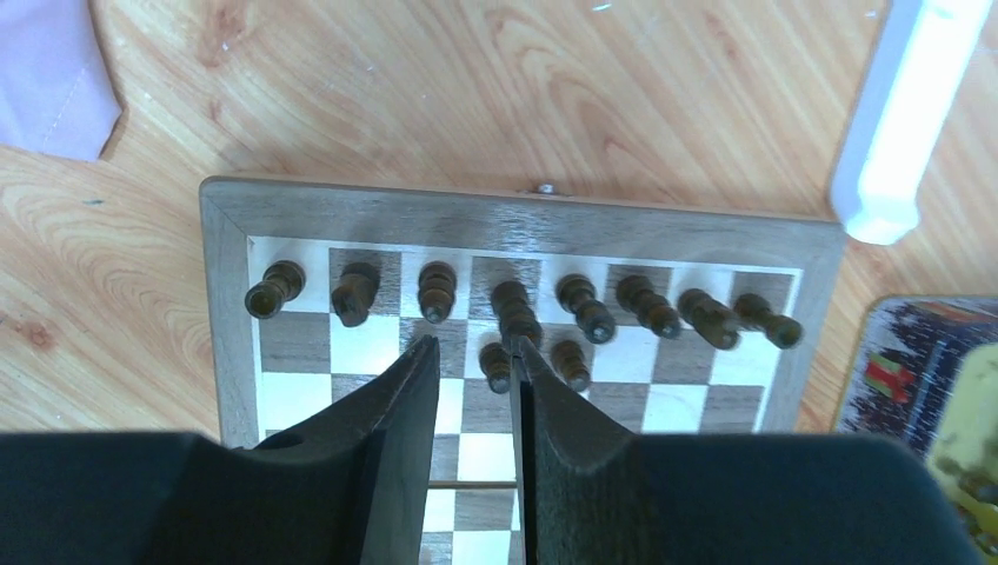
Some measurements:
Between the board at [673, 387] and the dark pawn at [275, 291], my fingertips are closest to the dark pawn.
